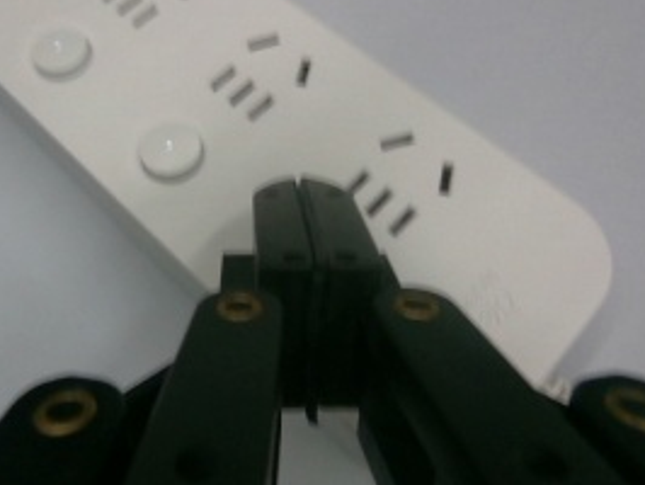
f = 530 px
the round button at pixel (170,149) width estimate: 0.6 inches
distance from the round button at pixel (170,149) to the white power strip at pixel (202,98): 0.6 inches
